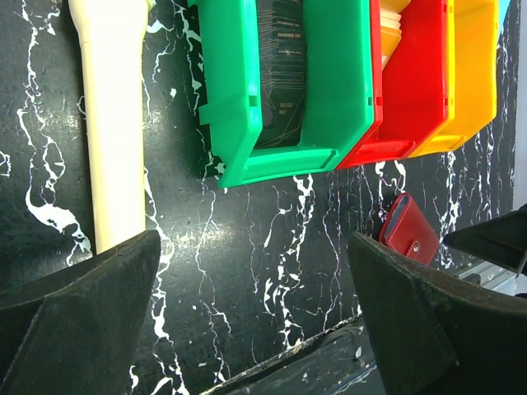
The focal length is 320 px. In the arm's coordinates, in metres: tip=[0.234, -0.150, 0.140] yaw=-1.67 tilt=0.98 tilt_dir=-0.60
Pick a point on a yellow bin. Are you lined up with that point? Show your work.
Yellow bin: at (473, 74)
Spot straight below the gripper: (161, 215)
Gap right in the picture ≈ 0.369 m
Gap up in the picture ≈ 0.163 m
Picture right, in the arm's axes = (cos(yaw), sin(yaw)) = (cos(-1.67), sin(-1.67)) = (-0.099, -0.995)
Picture up, in the arm's axes = (-sin(yaw), cos(yaw)) = (0.995, -0.099)
Move = gap right × picture right + gap up × picture up = 0.369 × (-0.099, -0.995) + 0.163 × (0.995, -0.099) = (0.126, -0.383) m
New position = tip + move = (0.234, -0.150) + (0.126, -0.383) = (0.360, -0.533) m
Distance to move = √(0.126² + (-0.383)²) = 0.403 m
Lined up (within 0.02 m)? 0.403 ≥ 0.02, so no
